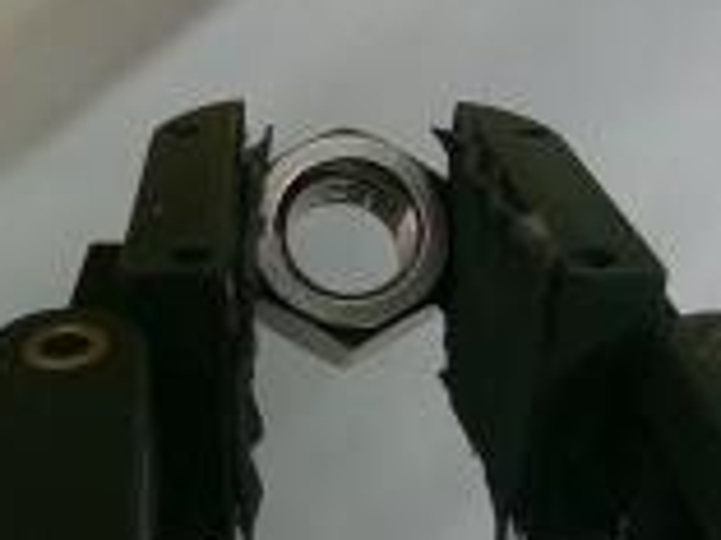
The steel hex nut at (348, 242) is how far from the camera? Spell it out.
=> eighteen centimetres
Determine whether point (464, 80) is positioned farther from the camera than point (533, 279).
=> yes
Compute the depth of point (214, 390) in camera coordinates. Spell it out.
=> eight centimetres
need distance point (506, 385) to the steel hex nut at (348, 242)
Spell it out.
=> ten centimetres
